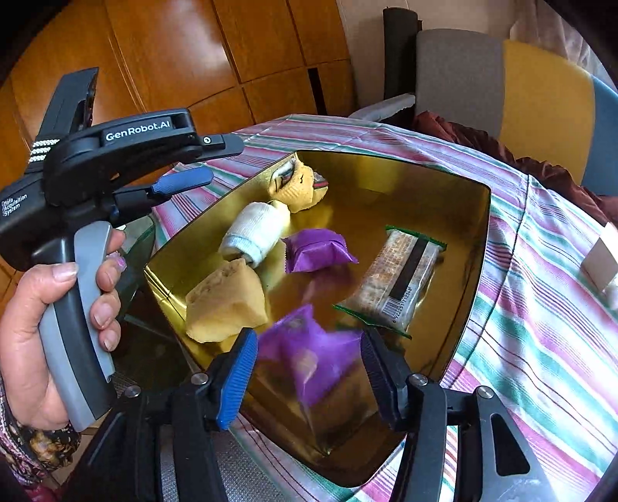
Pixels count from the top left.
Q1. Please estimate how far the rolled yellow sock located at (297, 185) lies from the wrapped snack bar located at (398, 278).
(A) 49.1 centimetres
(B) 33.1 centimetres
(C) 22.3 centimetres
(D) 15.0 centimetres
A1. D

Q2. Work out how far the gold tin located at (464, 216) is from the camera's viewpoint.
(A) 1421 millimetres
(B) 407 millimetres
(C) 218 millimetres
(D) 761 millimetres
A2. C

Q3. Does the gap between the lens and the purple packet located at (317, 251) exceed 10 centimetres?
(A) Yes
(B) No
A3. A

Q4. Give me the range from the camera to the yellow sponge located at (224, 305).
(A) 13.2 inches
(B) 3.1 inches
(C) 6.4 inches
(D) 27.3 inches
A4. C

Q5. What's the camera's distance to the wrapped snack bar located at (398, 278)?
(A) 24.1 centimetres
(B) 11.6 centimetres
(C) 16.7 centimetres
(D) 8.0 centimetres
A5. C

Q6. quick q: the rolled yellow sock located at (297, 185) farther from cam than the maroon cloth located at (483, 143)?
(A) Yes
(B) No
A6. B

